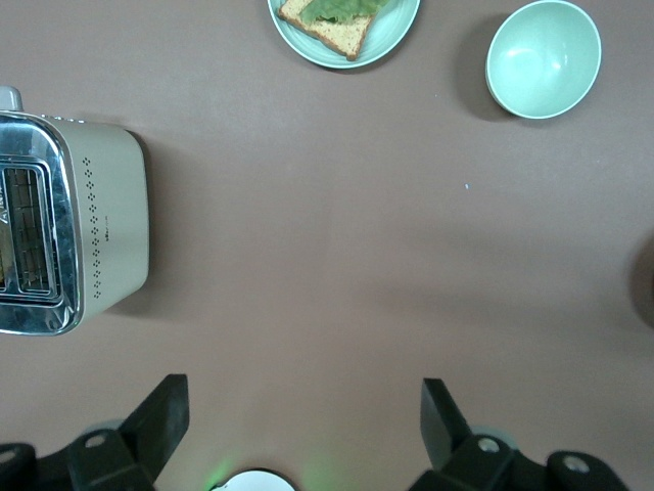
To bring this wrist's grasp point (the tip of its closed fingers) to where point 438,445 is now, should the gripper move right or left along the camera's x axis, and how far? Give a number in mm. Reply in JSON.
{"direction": "right", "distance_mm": 44}

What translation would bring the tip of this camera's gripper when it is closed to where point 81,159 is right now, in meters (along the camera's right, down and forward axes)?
(-0.267, -0.163, 0.273)

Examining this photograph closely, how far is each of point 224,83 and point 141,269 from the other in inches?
11.58

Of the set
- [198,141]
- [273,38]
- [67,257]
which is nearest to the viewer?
[67,257]

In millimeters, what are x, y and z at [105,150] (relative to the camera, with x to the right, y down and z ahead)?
(-276, -121, 482)

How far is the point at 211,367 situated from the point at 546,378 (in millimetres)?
537

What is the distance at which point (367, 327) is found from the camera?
61.8cm

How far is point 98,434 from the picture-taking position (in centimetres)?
10.7

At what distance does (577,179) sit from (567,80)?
5.37 inches

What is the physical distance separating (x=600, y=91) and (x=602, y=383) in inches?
17.14

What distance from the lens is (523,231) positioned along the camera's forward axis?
574 mm

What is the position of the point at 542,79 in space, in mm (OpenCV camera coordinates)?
(279, -224, 516)

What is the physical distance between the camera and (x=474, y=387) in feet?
2.061

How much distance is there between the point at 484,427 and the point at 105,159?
681 mm

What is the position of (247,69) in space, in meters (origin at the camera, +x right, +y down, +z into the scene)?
(-0.115, -0.252, 0.549)

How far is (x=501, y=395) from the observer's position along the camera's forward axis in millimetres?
629

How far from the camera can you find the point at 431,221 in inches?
22.77

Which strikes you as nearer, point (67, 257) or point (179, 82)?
point (67, 257)

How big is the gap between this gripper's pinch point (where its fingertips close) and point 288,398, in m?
0.524

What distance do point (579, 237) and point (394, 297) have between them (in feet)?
0.923

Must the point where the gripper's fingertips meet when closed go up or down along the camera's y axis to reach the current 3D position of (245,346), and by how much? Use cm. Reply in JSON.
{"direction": "down", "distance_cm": 9.3}

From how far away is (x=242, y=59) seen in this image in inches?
21.51

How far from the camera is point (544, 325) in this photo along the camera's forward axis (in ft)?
1.974

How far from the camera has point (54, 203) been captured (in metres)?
0.423

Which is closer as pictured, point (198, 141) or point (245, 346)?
point (198, 141)

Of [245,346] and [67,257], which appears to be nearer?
[67,257]

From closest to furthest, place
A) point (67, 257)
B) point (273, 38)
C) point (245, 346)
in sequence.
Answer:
1. point (67, 257)
2. point (273, 38)
3. point (245, 346)
